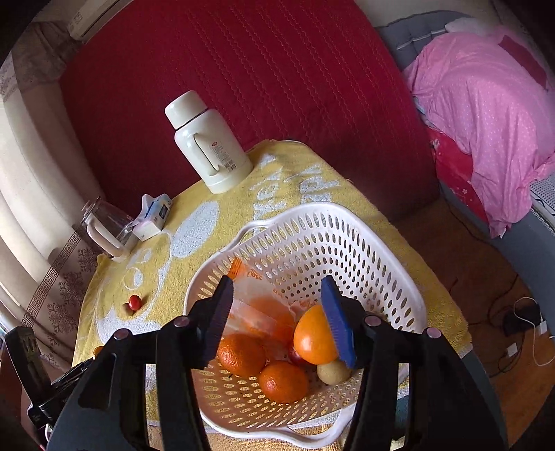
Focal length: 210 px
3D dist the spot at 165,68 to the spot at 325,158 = 92.8 centimetres
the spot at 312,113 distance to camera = 85.2 centimetres
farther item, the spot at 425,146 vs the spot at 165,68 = The spot at 425,146
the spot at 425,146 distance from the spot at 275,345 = 118.7 centimetres
